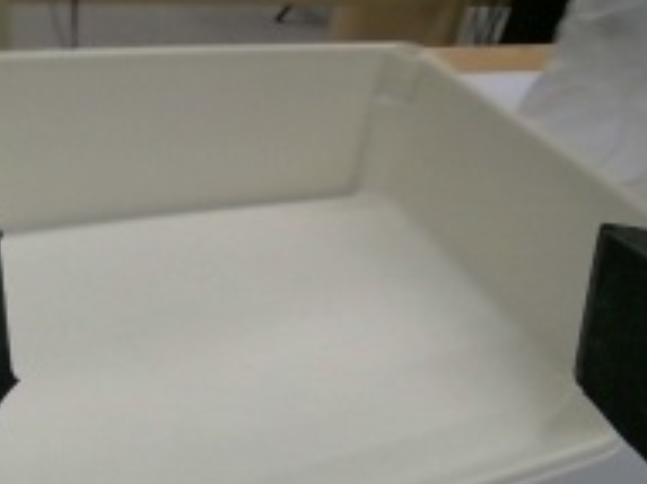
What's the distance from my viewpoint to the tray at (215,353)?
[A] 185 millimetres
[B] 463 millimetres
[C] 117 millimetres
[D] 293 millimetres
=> [D]
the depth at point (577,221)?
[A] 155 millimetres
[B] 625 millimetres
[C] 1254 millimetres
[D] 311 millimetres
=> [D]
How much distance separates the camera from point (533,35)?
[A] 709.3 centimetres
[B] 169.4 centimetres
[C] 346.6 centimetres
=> [B]
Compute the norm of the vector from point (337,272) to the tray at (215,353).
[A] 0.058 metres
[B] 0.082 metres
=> [B]
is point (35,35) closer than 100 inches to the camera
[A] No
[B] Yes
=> [B]
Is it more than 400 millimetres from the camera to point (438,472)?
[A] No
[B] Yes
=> [A]
